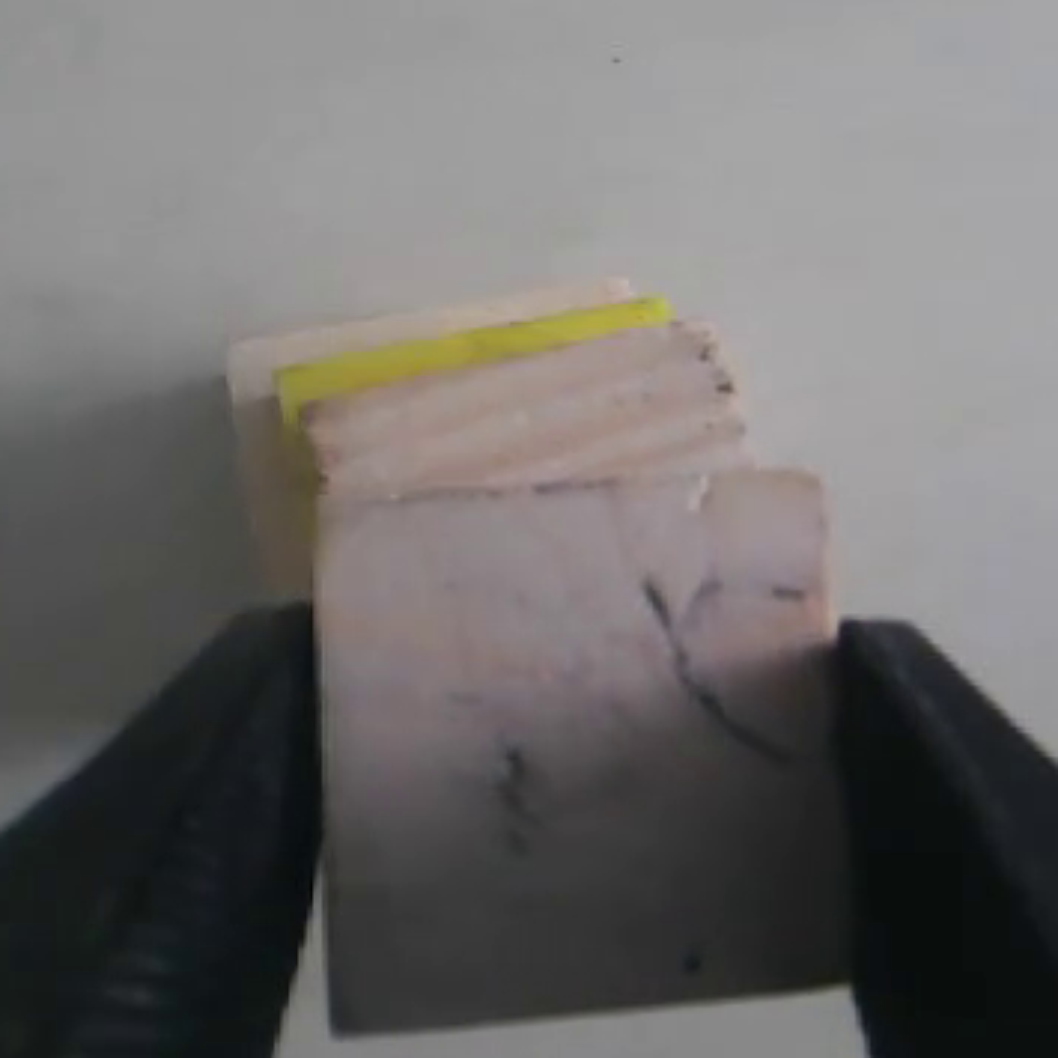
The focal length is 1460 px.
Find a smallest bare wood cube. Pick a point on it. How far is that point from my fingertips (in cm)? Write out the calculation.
Where the fingertips would meet: pixel (596, 723), depth ≈ 12.0 cm
Smallest bare wood cube: pixel (585, 803), depth ≈ 10.6 cm
Ahead = object depth − fingertip depth = 10.6 − 12.0 = -1.4 cm
Right of the fingertips ≈ -0.1 cm
Down from the fingertips ≈ 0.2 cm
Straight-line distance = √(ahead² + right² + down²) = √((-1.4)² + (-0.1)² + 0.2²) = 1.4 cm
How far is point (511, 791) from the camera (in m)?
0.106
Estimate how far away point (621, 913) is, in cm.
10.6
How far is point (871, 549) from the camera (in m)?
0.370
